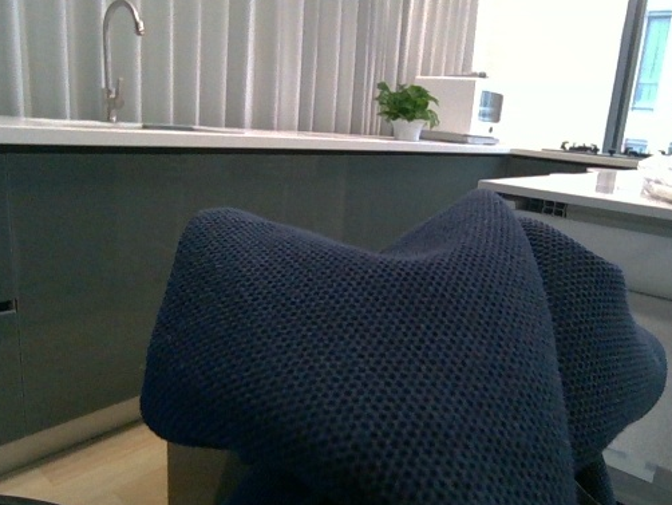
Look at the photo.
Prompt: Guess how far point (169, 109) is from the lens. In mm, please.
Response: About 1948 mm.

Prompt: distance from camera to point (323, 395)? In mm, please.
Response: About 63 mm.

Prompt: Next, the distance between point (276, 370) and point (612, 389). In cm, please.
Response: About 5.0 cm.

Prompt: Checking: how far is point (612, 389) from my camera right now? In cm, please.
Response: About 7.7 cm.

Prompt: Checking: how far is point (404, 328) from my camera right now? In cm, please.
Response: About 6.7 cm.

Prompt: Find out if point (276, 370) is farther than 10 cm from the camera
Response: No.

